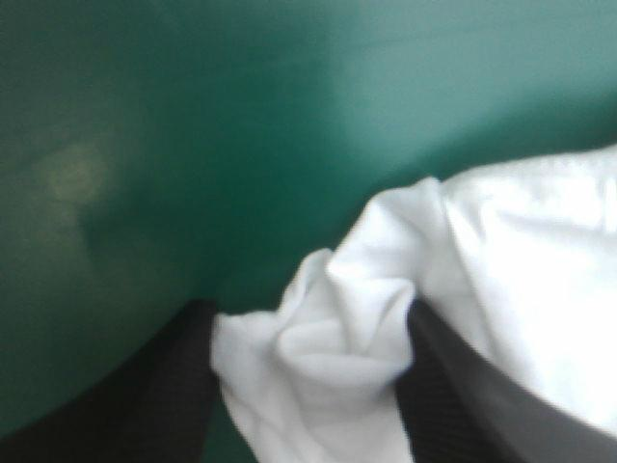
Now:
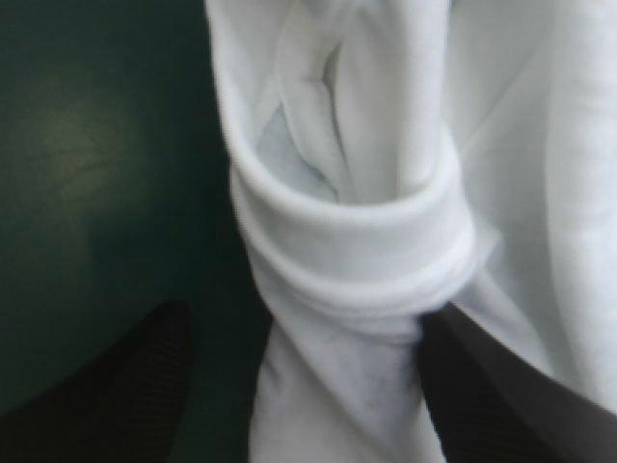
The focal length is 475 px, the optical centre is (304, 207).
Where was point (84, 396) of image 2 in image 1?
on the gripper
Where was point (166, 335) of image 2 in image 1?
on the gripper
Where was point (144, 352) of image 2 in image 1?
on the gripper
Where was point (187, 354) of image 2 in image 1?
on the gripper
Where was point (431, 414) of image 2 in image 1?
on the gripper
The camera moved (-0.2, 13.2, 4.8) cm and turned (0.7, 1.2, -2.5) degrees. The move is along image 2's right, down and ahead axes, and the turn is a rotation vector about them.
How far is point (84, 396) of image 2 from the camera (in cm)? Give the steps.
In image 1: it moves with the camera, so can't triangulate
Depth by eye ≈ 7.5 cm
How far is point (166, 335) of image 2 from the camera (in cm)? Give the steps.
In image 1: it moves with the camera, so can't triangulate
Depth by eye ≈ 10.0 cm
